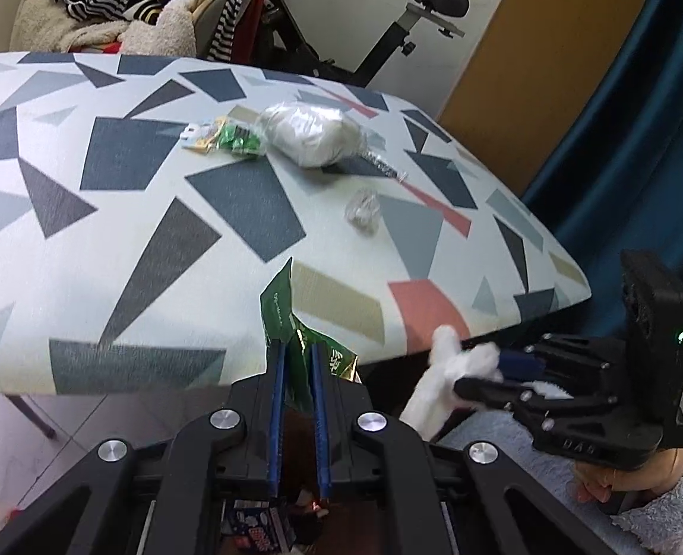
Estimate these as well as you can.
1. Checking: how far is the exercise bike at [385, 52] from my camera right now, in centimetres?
Approx. 101.0 cm.
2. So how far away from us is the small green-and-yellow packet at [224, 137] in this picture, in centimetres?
Approx. 36.5 cm.
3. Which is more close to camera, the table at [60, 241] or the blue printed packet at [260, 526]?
The table.
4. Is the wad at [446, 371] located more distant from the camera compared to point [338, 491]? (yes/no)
Yes.
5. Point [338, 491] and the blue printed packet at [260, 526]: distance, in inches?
Approx. 18.8 in.
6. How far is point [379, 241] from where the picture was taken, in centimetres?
Approx. 37.3 cm.
